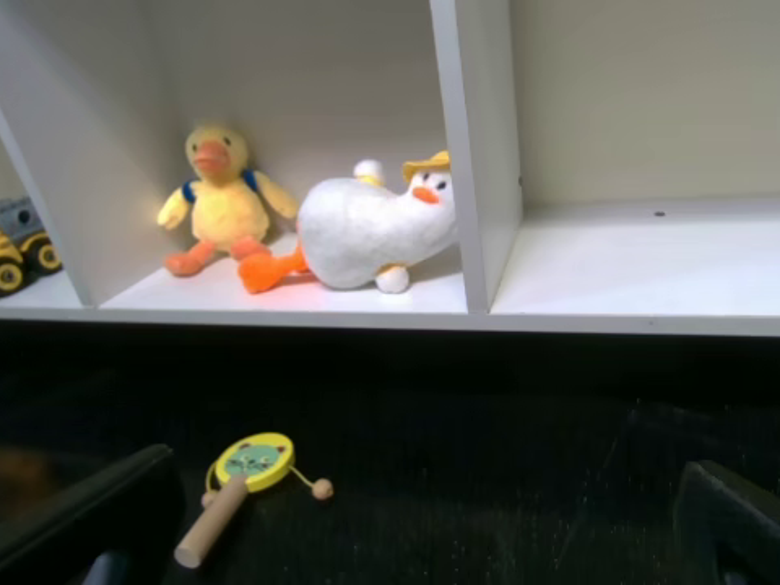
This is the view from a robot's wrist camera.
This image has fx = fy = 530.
If the robot exchanged the positions of the white goose plush at <371, 229> and the wooden handle, would the white goose plush at <371, 229> appear on the right or left of the wooden handle?
left

To push the white goose plush at <371, 229> toward the round yellow rattle, should I put my hand on the right or left side of the white goose plush at <371, 229>, as seen from the camera?
right

Advising a photographer using on-camera flash on two matching objects: which risks being underexposed, the wooden handle or the yellow duck plush at <231, 218>?
the yellow duck plush

If your eyes travel down the frame, which of the yellow duck plush at <231, 218> or the wooden handle is the final one they meet?
the wooden handle

Which is safer from a crop that removes the bottom part of the photo, the white goose plush at <371, 229> or the wooden handle?
the white goose plush

